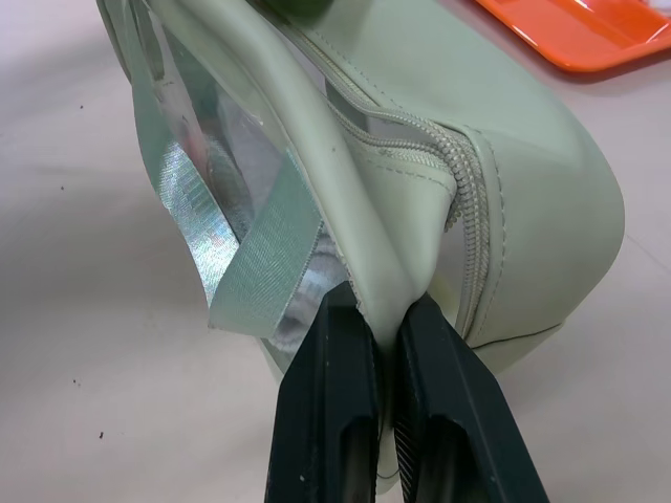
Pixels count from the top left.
Q1. Which is nearer in depth, the spot at pixel (486, 210) or the spot at pixel (354, 50)?
A1. the spot at pixel (486, 210)

Q2. the depth at the spot at pixel (417, 291)? Don't use digits.
A2. eight centimetres

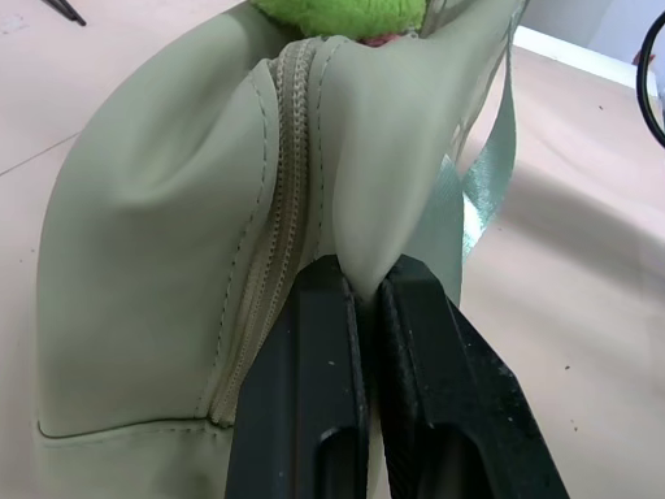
Q3. Which is nearer in depth, the spot at pixel (52, 17) or the spot at pixel (418, 152)?
A3. the spot at pixel (418, 152)

Q4. the depth at the spot at pixel (340, 96)? Don't use digits.
A4. ten centimetres

